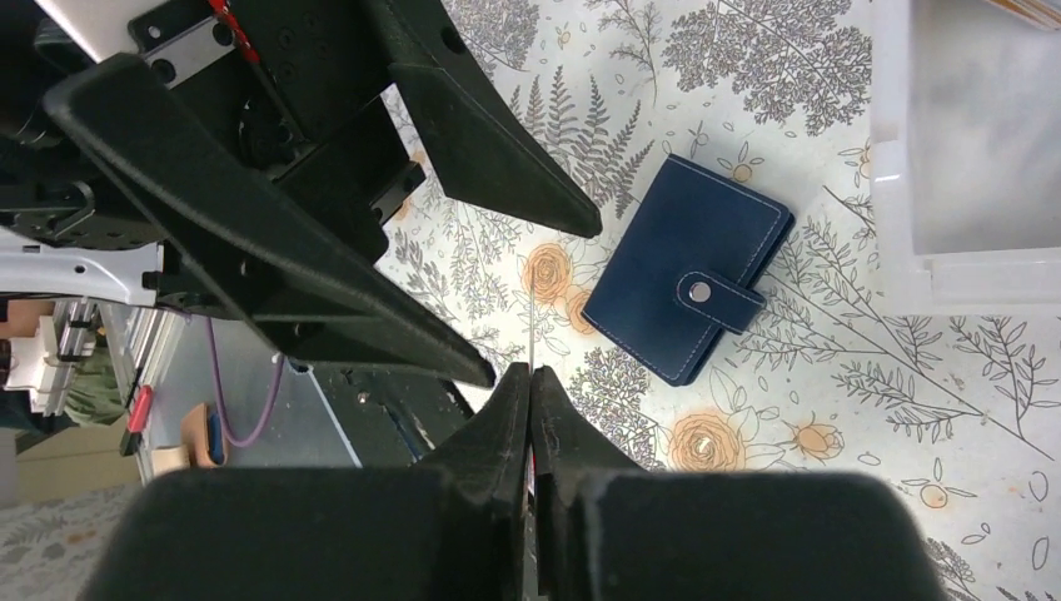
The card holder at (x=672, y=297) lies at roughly 11.1 in from the camera.
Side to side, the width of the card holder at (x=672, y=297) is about 3.2 in.
